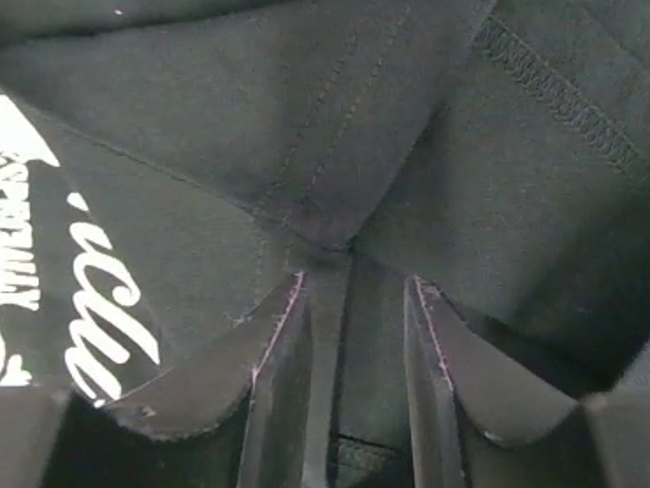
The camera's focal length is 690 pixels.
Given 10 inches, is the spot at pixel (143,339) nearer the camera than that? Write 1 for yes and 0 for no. 1
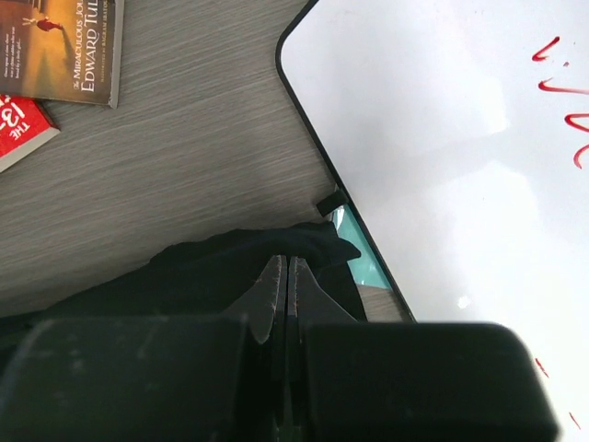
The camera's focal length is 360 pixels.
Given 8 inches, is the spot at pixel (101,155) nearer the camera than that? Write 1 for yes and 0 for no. 0
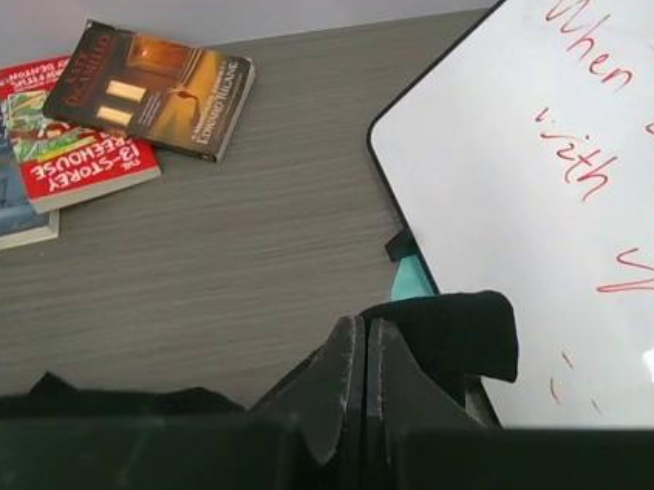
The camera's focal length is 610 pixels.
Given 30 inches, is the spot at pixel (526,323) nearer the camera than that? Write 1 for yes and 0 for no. 1
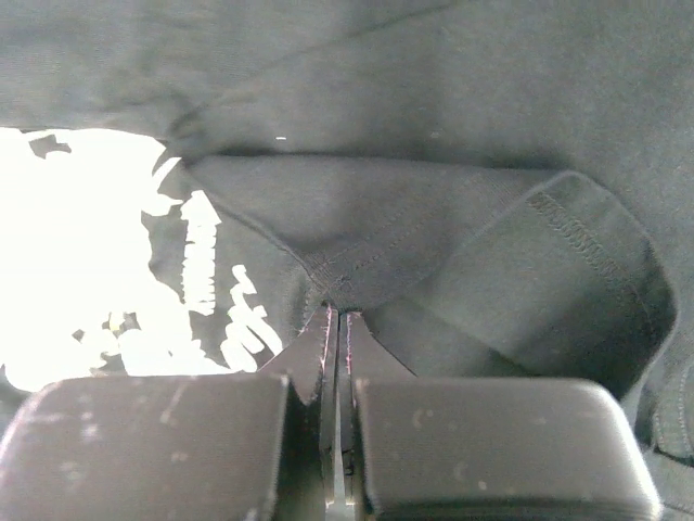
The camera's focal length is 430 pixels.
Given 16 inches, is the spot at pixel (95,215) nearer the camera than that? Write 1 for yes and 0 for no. 1
